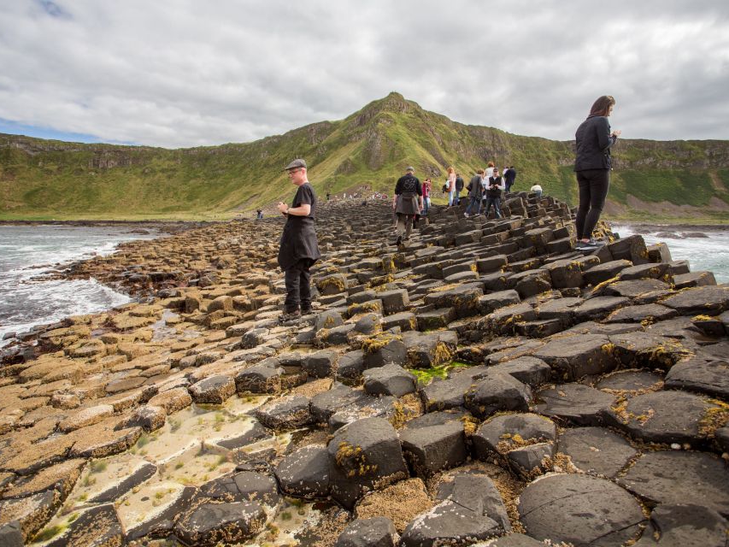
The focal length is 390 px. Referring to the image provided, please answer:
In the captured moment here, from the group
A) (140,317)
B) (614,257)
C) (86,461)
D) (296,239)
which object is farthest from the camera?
(140,317)

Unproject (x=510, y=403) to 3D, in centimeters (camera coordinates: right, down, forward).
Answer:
(116, 103, 304)

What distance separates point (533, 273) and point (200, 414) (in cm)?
502

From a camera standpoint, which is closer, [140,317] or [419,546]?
[419,546]

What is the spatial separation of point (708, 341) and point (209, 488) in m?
4.31

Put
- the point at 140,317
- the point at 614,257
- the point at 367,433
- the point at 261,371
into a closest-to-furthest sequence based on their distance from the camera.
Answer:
the point at 367,433 → the point at 261,371 → the point at 614,257 → the point at 140,317

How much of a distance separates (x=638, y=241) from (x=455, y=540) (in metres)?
5.71

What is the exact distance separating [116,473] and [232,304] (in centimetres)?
723

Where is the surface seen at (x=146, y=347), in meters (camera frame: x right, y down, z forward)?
(-4.64, 1.58, 8.45)

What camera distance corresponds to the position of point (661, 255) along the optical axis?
5.89 meters

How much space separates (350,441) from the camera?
113 inches

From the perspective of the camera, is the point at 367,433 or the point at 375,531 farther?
the point at 367,433

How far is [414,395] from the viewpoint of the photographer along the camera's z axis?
152 inches

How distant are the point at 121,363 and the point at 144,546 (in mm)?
6023

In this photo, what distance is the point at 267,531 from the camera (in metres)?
2.66

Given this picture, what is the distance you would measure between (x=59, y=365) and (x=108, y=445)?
5353mm

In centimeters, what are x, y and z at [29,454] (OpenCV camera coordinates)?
(-329, 178, 393)

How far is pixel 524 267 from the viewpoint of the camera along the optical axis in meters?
7.02

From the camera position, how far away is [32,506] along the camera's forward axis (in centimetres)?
301

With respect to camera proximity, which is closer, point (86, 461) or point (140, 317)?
point (86, 461)

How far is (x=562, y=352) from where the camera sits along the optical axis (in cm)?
355

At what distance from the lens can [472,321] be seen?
5.50 m

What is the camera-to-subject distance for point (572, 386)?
3.25 metres
